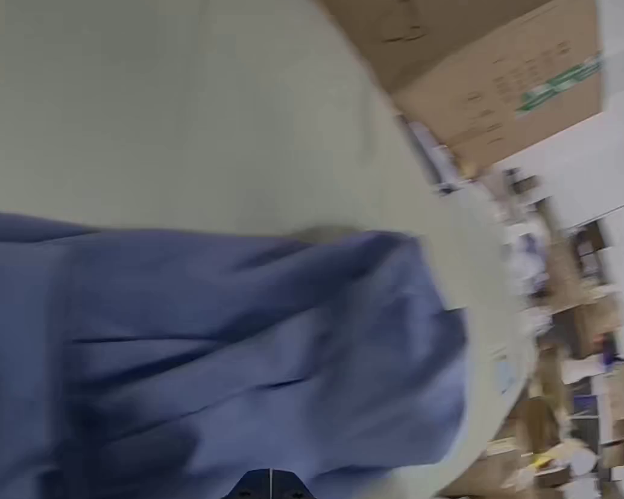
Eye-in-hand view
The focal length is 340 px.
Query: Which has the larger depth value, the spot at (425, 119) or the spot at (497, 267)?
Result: The spot at (425, 119)
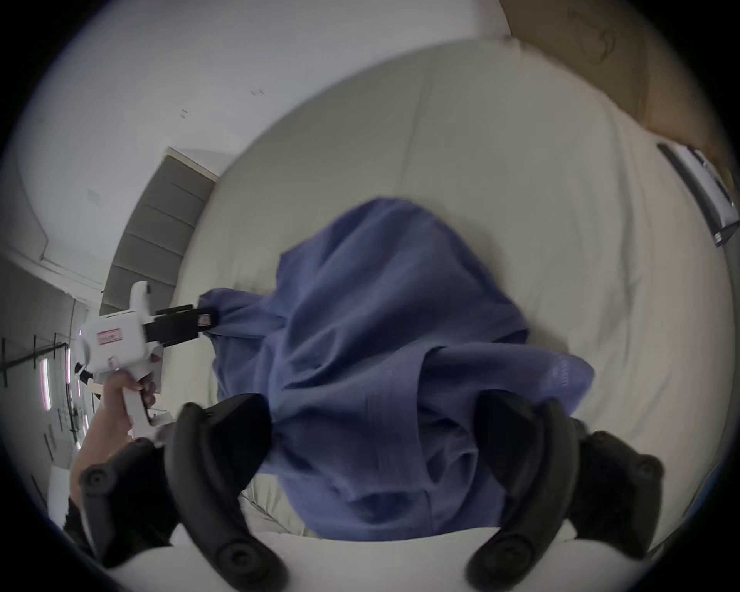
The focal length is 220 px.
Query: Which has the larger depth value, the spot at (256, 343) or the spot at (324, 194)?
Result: The spot at (324, 194)
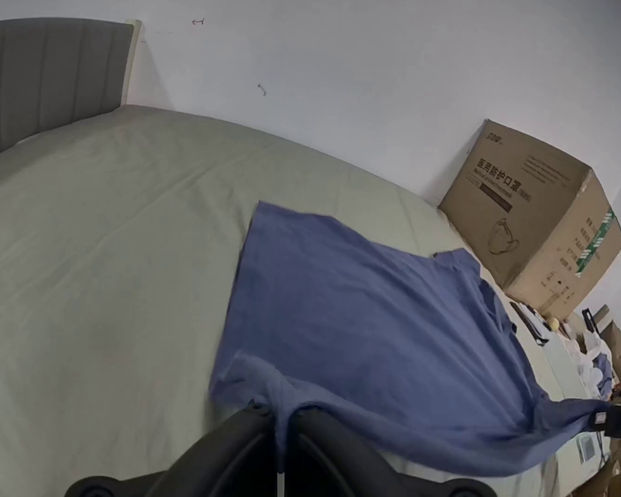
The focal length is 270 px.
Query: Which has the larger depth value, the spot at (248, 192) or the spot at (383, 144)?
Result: The spot at (383, 144)
